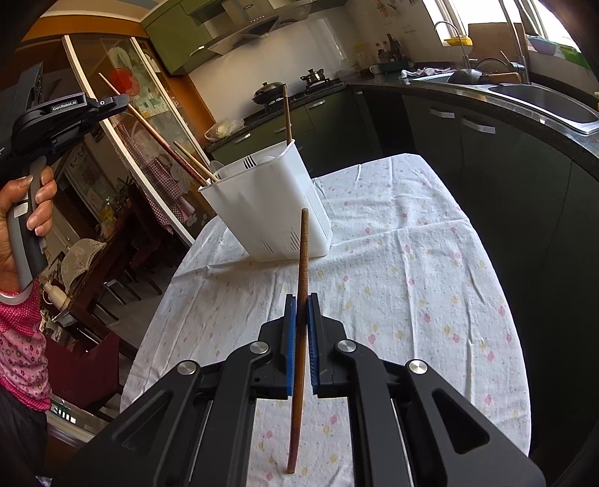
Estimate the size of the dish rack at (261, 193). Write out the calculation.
Physical size: about 16.1 cm
Edges: (243, 157), (288, 259)
Size in pixels = sqrt((288 - 243)^2 + (259 - 157)^2) = 111 px
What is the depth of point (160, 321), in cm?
39.1
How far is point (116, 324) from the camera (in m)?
2.026
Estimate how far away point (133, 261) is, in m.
1.774
